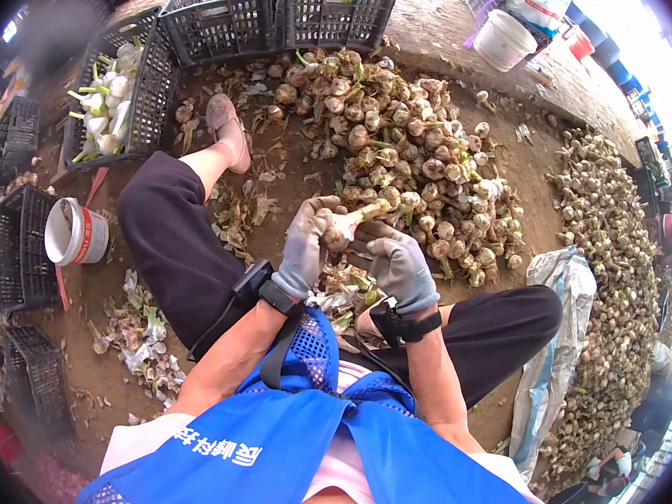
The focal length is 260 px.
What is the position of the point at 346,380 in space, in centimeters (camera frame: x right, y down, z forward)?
(1.3, 16.5, 30.5)

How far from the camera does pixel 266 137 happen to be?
2.126 ft

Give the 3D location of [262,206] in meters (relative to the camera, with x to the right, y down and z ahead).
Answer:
(-0.194, -0.121, 0.664)

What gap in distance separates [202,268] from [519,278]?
36.03 inches

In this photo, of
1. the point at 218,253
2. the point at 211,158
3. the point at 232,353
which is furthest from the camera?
the point at 211,158

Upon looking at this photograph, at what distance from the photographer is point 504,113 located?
760 millimetres

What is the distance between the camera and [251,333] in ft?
1.038

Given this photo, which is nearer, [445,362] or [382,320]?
[445,362]

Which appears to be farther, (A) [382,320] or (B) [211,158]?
(B) [211,158]

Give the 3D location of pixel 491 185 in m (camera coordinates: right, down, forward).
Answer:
(0.433, -0.183, 0.615)

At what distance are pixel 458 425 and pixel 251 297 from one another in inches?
13.48

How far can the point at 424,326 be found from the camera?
0.324m

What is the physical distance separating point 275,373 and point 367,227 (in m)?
0.243

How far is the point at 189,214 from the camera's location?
31.9 cm

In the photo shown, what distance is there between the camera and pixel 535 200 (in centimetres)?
78.1

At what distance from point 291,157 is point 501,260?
72.7cm

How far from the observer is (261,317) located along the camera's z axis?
323 mm

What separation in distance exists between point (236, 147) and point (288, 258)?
0.407 metres

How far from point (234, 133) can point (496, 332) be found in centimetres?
70.5

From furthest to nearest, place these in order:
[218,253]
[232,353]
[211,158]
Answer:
[211,158]
[218,253]
[232,353]

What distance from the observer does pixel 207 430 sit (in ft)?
0.550

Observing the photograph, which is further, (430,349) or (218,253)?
(218,253)

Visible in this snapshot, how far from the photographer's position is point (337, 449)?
0.499 ft
